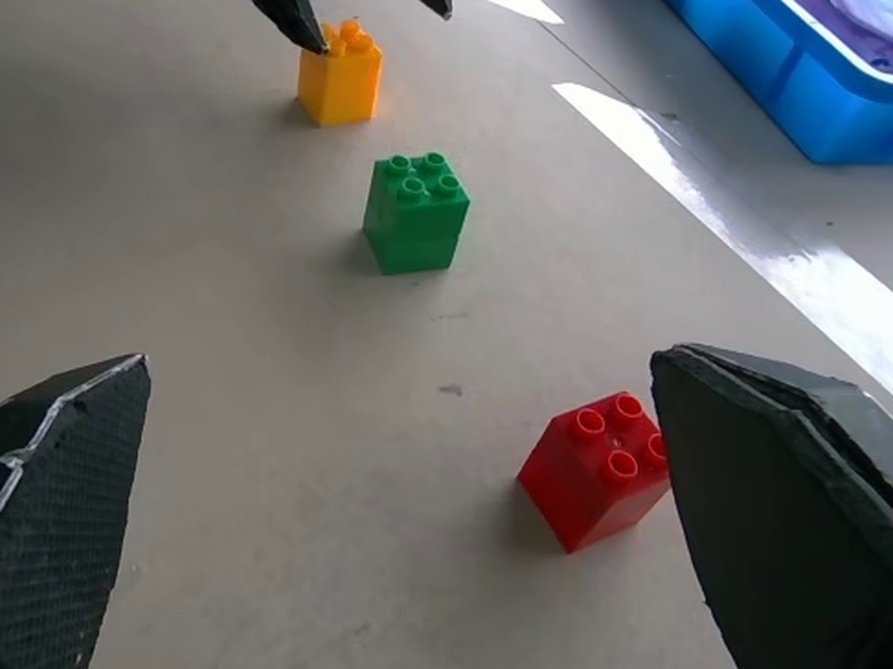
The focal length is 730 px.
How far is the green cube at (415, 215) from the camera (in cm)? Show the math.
Actual span: about 4.7 cm
Endpoints: (410, 157), (421, 270)
Apparent span = sqrt((421 - 410)^2 + (270 - 157)^2) = 114 px
Distance = focal length * actual span / apparent span = 730 * 4.7 / 114 = 30.1 cm
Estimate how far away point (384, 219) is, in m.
0.290
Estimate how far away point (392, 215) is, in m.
0.281
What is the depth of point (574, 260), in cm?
31.9
